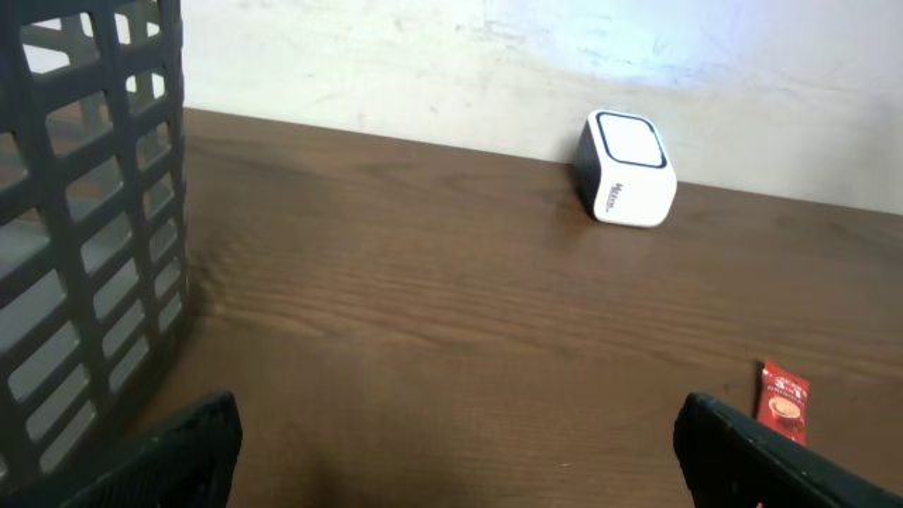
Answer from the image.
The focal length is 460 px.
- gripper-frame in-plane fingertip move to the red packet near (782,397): right by 238 mm and down by 166 mm
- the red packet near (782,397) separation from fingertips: 342 mm
